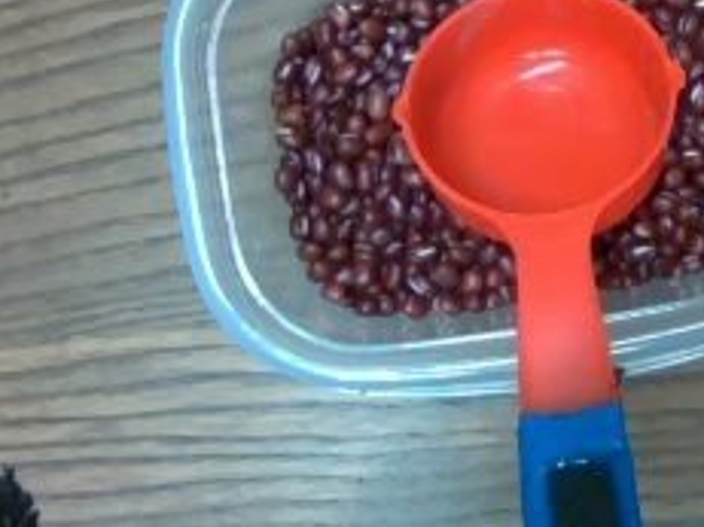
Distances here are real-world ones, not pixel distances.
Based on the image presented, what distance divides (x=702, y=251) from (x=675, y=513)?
0.268 ft

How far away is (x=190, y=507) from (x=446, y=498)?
74 mm

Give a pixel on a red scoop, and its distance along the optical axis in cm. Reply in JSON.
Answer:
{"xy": [534, 114], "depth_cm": 24.6}

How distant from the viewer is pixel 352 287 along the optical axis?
25.6 cm

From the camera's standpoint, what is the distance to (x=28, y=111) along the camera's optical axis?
1.032ft

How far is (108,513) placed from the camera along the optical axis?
1.013 ft

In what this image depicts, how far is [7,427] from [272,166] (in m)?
0.123

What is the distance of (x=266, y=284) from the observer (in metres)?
0.232

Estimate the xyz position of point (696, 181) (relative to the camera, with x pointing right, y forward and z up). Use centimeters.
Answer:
(8.4, 23.3, 2.0)

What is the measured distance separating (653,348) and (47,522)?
0.629 feet

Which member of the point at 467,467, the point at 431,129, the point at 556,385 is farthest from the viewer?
the point at 467,467

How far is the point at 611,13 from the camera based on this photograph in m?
0.229

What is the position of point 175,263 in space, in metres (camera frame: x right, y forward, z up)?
(-0.050, 0.304, 0.001)

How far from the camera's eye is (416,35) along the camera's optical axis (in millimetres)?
252

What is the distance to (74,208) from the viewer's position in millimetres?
311

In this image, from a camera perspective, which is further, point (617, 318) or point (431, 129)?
point (431, 129)

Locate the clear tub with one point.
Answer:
(208, 86)

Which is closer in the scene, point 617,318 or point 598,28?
point 617,318

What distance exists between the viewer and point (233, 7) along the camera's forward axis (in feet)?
0.758
